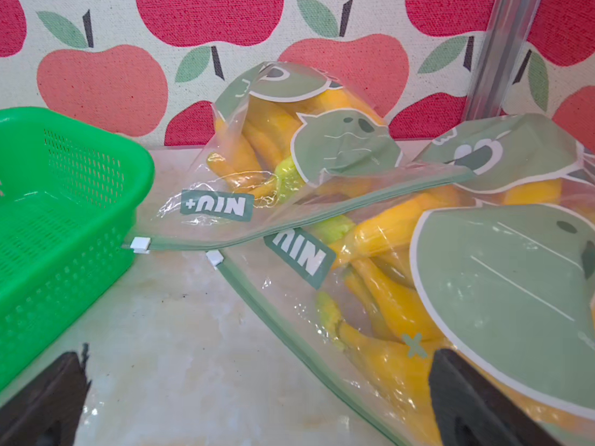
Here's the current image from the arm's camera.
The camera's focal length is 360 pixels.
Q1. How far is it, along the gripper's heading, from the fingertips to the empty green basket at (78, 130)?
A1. The empty green basket at (78, 130) is 0.294 meters ahead.

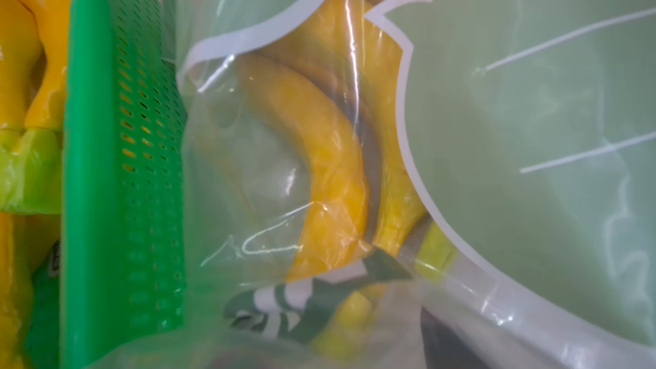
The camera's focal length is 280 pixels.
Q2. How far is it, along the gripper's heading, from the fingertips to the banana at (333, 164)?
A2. The banana at (333, 164) is 0.040 meters ahead.

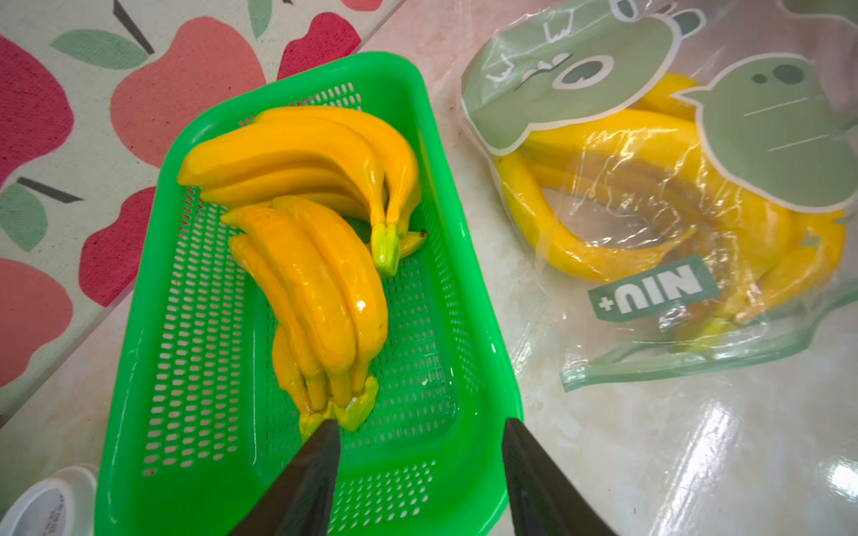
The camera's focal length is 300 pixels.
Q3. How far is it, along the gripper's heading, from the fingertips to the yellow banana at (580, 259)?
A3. The yellow banana at (580, 259) is 0.151 meters ahead.

